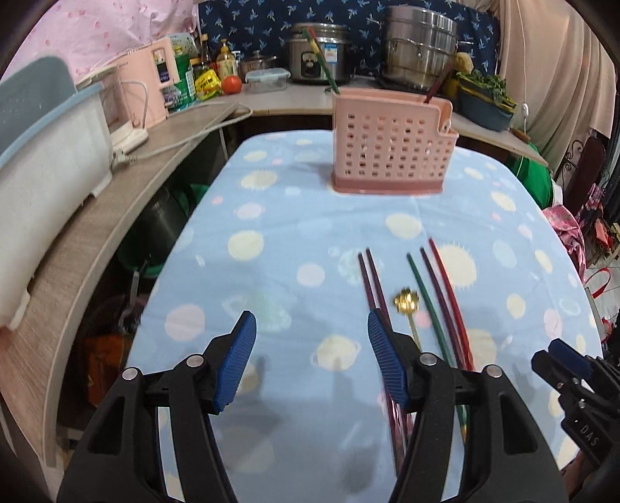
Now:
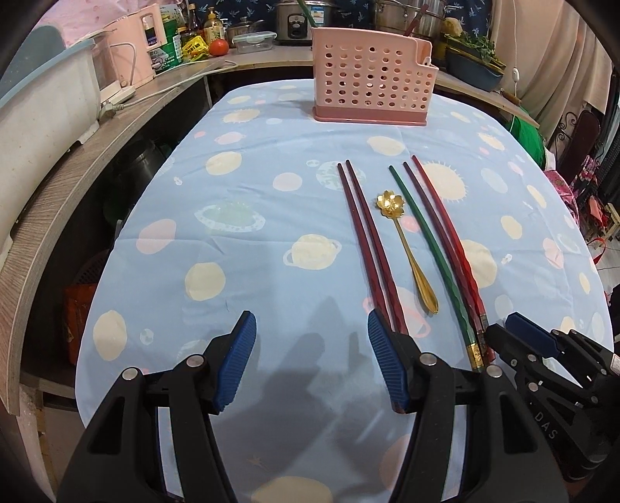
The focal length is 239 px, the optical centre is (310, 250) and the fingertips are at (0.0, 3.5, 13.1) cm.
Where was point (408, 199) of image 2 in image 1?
[423, 292]
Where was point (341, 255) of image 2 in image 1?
[361, 356]
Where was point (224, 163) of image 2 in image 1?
[246, 245]
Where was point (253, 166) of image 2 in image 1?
[276, 253]
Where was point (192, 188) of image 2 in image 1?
[216, 272]
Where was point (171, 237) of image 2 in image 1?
[200, 326]
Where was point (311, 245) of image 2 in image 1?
[334, 347]
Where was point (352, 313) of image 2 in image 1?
[365, 398]
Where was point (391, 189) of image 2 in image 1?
[408, 283]
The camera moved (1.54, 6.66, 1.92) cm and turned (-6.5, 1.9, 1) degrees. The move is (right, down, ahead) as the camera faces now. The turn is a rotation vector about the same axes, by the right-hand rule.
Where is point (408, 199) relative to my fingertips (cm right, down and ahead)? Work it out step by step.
Match in image 1: (423, 292)
Lens distortion: too large to triangulate
Depth ≈ 21.8 cm
Right of the camera ≈ 9.7 cm
Down from the camera ≈ -5.1 cm
From the fingertips = (right, down, depth) - fingertips = (9.7, -5.1, 21.8) - (0.0, 3.5, 13.1) = (9.7, -8.6, 8.7) cm
Would closing now pinch that exact spot? no
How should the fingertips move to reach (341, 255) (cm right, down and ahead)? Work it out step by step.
Match in image 1: (361, 356)
Lens distortion: too large to triangulate
Depth ≈ 18.6 cm
Right of the camera = (x - centre x) * depth / focal length = (341 - 310) * 18.6 / 239 = 2.4 cm
Down from the camera = (y - centre y) * depth / focal length = (255 - 250) * 18.6 / 239 = 0.4 cm
From the fingertips = (right, down, depth) - fingertips = (2.4, 0.4, 18.6) - (0.0, 3.5, 13.1) = (2.4, -3.1, 5.5) cm
Would closing now pinch that exact spot? no
